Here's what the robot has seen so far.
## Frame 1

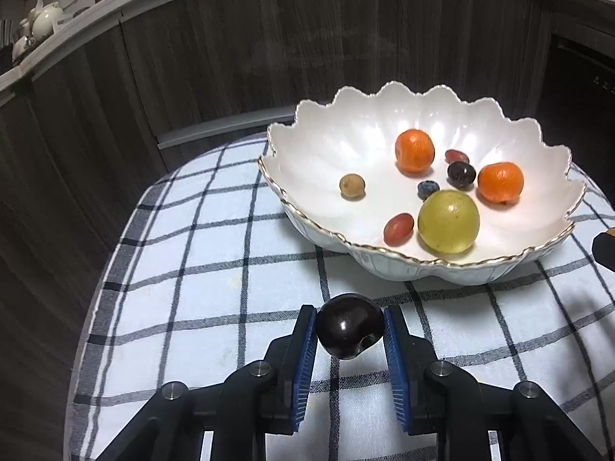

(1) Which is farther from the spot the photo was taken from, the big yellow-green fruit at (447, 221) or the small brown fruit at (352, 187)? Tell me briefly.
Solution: Farther: the small brown fruit
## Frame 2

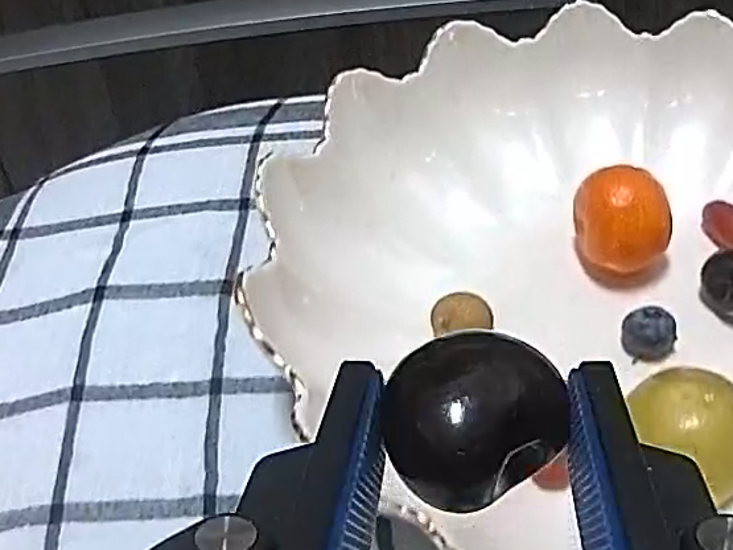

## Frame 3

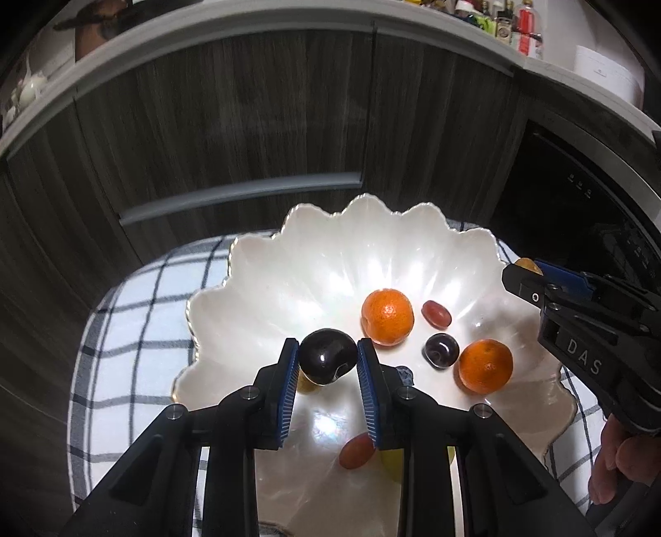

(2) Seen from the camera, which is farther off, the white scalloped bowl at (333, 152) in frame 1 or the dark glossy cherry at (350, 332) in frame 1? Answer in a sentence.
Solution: The farther one is the white scalloped bowl.
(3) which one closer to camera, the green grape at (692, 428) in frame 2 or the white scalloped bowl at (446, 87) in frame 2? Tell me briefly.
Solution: Going with the green grape.
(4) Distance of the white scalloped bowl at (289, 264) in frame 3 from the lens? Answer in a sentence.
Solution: The camera is 21.5 centimeters from the white scalloped bowl at (289, 264) in frame 3.
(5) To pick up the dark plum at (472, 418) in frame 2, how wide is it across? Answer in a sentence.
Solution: It's about 2.8 centimeters across.
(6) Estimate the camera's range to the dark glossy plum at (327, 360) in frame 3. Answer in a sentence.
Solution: I'd estimate 11.0 centimeters.
